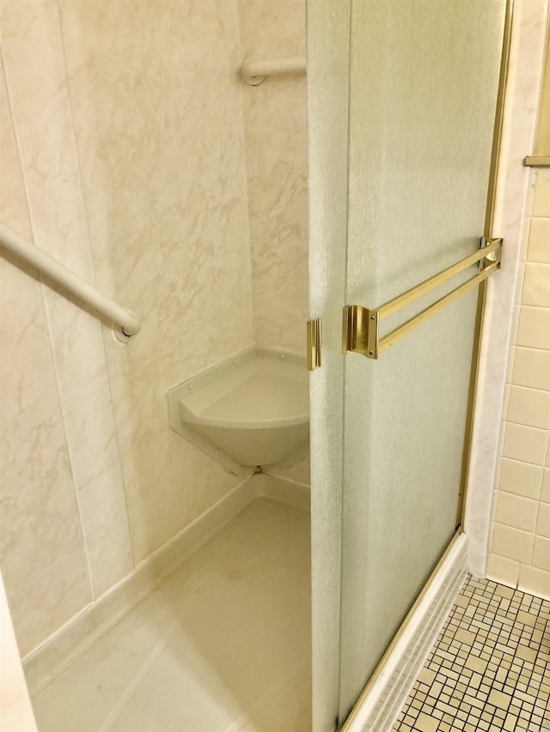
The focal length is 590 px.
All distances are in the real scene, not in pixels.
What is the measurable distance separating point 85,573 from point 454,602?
944mm

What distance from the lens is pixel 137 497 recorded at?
62.0 inches

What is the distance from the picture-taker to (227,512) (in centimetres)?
193

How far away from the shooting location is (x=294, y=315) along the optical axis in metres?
1.80

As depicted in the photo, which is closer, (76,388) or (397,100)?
(397,100)

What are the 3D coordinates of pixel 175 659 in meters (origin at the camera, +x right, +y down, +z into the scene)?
(-0.24, 0.71, 1.42)

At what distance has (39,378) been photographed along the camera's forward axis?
1.26m

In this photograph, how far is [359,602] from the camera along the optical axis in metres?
1.08

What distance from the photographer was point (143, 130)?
4.61ft

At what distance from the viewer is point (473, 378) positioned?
4.77 ft

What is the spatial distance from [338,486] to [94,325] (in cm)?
73

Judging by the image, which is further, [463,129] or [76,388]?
[76,388]

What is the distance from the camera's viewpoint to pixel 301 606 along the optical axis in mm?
1578

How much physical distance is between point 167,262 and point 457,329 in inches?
29.5

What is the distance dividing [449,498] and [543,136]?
2.83ft

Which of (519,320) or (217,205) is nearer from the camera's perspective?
(519,320)

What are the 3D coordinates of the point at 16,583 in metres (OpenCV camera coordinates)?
(-0.57, 0.48, 1.29)

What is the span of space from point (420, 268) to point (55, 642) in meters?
1.20

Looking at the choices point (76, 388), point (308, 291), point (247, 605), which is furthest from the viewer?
point (247, 605)

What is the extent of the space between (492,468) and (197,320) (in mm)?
885

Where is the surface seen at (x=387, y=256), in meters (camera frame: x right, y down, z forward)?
(0.17, -0.17, 0.90)

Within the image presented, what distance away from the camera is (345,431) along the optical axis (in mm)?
918

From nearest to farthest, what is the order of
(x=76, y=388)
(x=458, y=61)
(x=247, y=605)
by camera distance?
(x=458, y=61) < (x=76, y=388) < (x=247, y=605)
